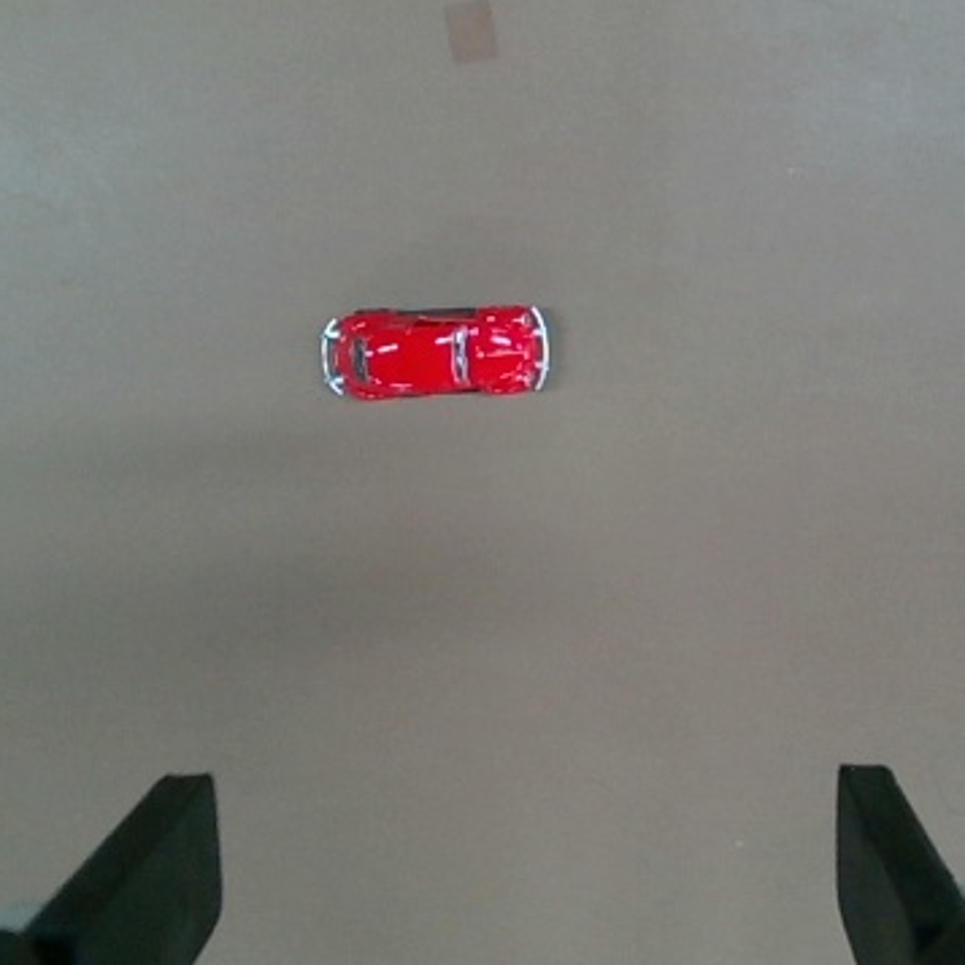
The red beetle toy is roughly 41 mm across.
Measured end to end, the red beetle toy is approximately 118 mm.
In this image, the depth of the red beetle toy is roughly 524 mm.
